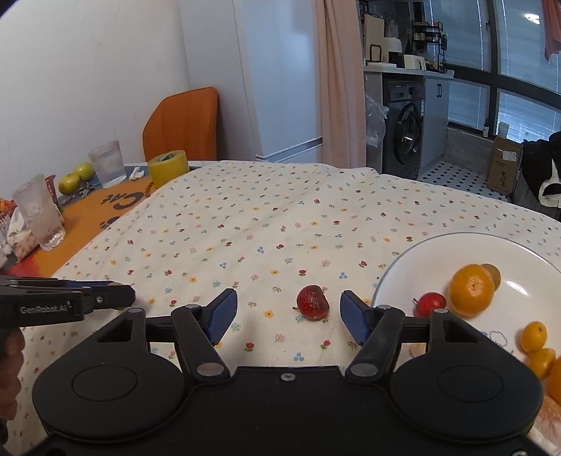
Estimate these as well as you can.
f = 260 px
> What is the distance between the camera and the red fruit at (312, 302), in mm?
approximately 187 millimeters
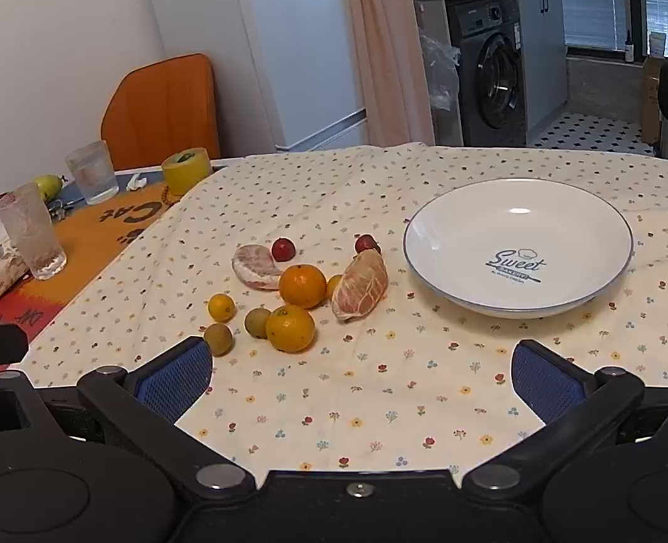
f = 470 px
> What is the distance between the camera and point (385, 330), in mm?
approximately 382 millimeters
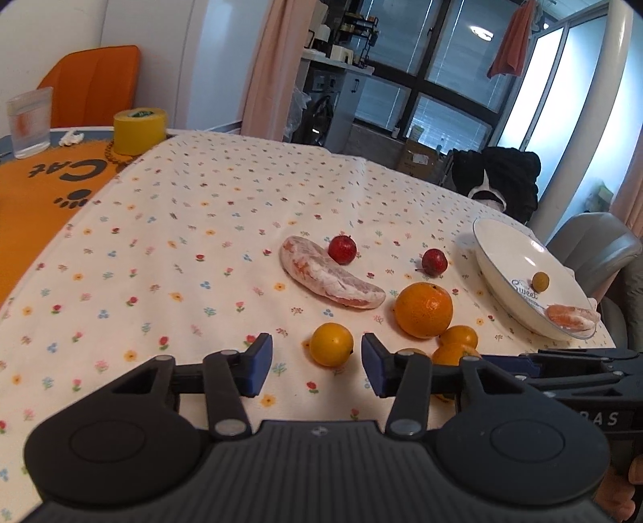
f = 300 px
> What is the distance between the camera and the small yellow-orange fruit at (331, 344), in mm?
approximately 165 millimeters
